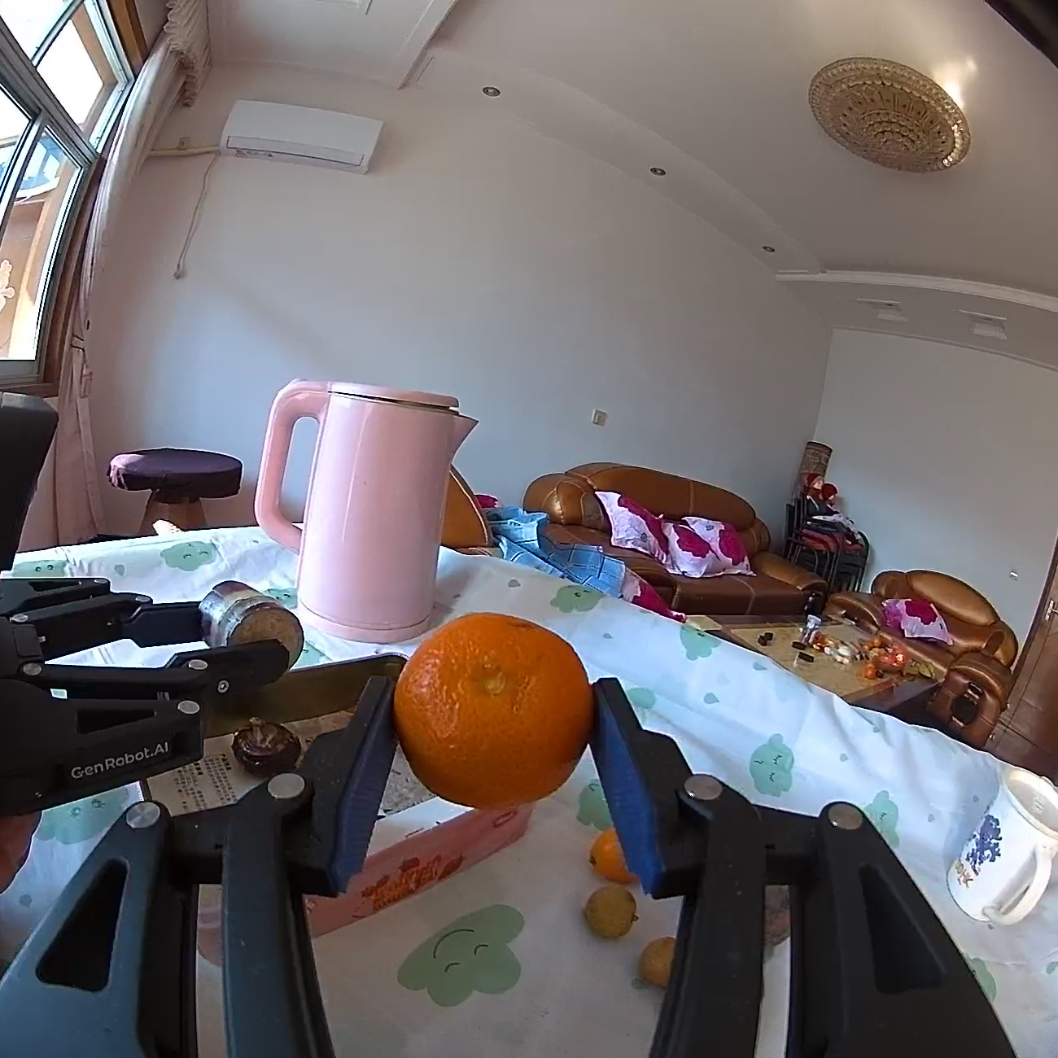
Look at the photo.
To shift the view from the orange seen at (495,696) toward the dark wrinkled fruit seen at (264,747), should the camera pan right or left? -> left
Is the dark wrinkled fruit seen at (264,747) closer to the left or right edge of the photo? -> left
